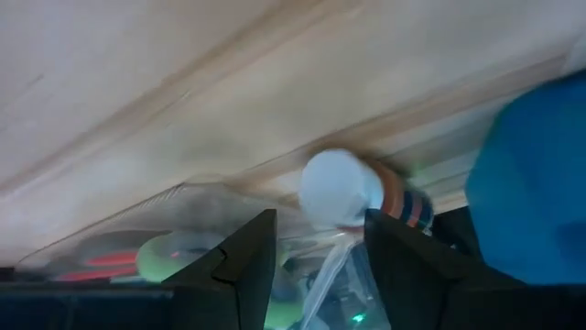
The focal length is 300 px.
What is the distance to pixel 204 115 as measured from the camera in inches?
3.09

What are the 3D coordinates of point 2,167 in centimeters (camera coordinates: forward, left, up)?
(8.0, 8.0, 0.0)

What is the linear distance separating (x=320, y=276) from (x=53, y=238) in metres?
0.336

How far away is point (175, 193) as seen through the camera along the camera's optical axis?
0.121 meters

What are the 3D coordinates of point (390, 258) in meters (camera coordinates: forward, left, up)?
(0.084, -0.027, -0.025)

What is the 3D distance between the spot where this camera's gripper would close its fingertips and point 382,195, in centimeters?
2.7

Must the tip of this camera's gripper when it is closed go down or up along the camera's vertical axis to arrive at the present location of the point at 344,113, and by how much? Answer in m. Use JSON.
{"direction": "up", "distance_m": 0.036}

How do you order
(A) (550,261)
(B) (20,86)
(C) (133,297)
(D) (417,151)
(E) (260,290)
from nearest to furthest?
(C) (133,297) < (B) (20,86) < (E) (260,290) < (A) (550,261) < (D) (417,151)

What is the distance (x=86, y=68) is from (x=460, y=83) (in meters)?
0.098

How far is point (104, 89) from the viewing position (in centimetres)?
6.2

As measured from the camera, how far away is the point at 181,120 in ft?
0.257

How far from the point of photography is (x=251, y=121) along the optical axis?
86mm

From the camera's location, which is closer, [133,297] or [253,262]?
[133,297]

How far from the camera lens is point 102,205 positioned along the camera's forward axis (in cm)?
11.9

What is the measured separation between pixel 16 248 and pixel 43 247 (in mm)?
10

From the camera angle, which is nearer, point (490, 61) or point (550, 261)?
point (490, 61)

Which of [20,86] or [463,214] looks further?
[463,214]

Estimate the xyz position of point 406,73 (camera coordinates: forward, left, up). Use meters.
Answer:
(0.081, -0.031, 0.026)

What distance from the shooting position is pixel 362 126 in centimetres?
10.5

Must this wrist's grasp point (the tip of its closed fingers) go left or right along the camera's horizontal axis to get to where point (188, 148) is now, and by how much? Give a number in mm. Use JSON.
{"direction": "left", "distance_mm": 44}

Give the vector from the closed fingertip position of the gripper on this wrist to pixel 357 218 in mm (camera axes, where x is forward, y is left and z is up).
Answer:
(-3, -12, 1)

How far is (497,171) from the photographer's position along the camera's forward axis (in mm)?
142

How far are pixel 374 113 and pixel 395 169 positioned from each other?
0.071 meters

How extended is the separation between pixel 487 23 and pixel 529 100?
0.190 ft

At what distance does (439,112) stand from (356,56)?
5.4 centimetres

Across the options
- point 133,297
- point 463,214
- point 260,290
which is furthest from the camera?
point 463,214

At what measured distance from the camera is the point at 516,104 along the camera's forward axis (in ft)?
0.368
